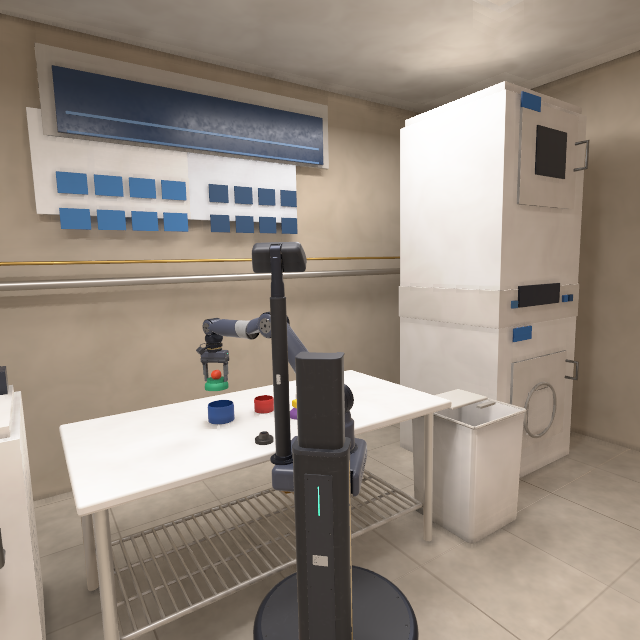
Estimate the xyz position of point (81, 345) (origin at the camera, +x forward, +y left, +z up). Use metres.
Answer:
(2.967, 1.606, -0.172)

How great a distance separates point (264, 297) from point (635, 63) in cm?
329.0

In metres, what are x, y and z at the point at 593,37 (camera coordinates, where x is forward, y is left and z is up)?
(3.007, -1.867, 1.929)

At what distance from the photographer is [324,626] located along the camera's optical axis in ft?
4.395

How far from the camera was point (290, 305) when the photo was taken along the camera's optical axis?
383.8cm

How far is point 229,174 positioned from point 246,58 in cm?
82.4

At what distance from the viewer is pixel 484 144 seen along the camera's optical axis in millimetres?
2733

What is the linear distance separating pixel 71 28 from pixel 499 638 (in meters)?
3.968

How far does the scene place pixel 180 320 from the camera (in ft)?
10.892

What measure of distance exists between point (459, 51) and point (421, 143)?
2.372ft

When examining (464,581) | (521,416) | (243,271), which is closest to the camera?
(464,581)

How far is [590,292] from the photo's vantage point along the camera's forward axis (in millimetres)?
3634

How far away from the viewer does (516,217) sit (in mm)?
2757

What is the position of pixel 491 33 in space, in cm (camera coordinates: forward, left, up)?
(292.4, -113.9, 190.2)

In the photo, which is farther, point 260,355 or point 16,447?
point 260,355

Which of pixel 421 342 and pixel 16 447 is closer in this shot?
pixel 16 447

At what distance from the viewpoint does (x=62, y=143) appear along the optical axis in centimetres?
272.7

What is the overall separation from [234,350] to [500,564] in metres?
2.328

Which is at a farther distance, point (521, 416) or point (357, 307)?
point (357, 307)

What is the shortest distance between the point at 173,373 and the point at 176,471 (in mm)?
1889

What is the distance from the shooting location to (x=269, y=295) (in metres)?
3.716

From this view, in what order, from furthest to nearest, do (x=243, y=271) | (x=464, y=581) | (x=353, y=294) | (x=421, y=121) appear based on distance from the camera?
1. (x=353, y=294)
2. (x=243, y=271)
3. (x=421, y=121)
4. (x=464, y=581)

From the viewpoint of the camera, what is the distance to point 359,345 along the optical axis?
14.151 ft
